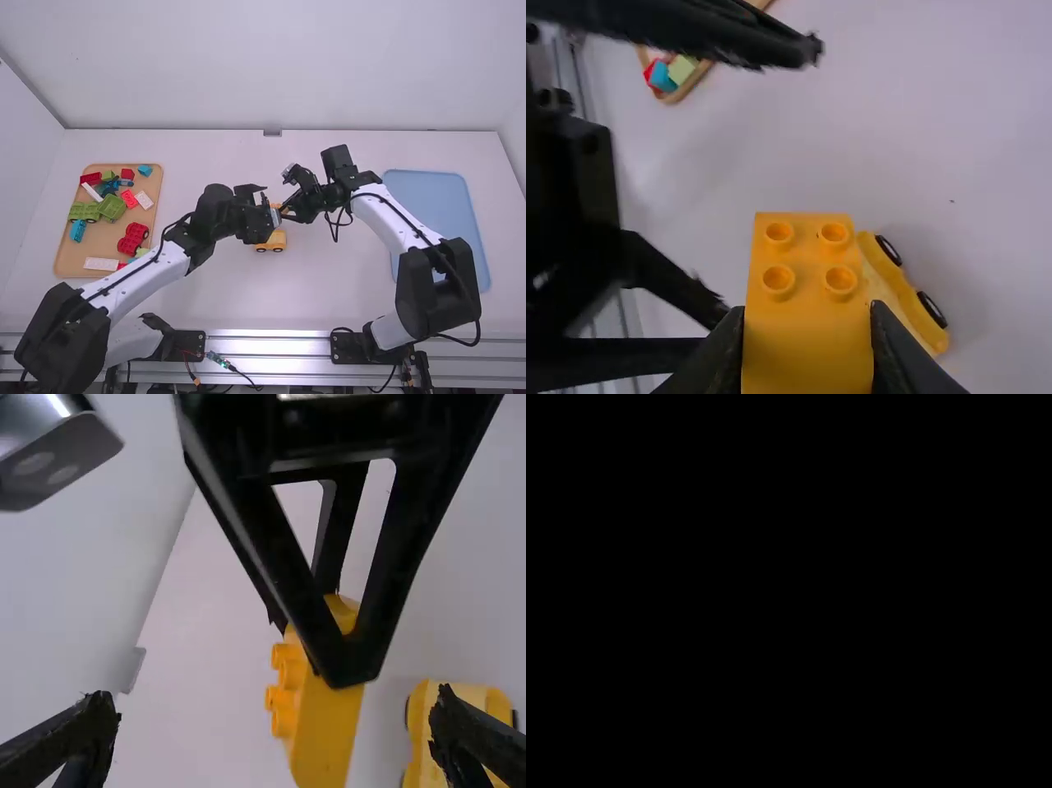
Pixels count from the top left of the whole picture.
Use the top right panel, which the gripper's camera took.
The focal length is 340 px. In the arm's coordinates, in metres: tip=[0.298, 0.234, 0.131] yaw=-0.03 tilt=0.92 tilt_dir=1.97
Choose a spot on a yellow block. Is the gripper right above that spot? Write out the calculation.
Yellow block: at (804, 334)
Going straight down, the gripper lands at: (809, 322)
Error right in the image ≈ 0.005 m
Error up in the image ≈ -0.003 m
Image right, in the arm's axes = (cos(yaw), sin(yaw)) = (cos(-0.03), sin(-0.03)) = (1.000, -0.030)
Image up, in the arm's axes = (-sin(yaw), cos(yaw)) = (0.030, 1.000)
Move = error right * image right + error up * image up = 0.005 * (1.000, -0.030) + (-0.003) * (0.030, 1.000) = (0.005, -0.003) m
Goal = tip + move = (0.298, 0.234) + (0.005, -0.003) = (0.303, 0.231) m
Length of the move = sqrt(0.005^2 + (-0.003)^2) = 0.006 m
Lined up (within 0.02 m)? 0.006 < 0.02, so yes
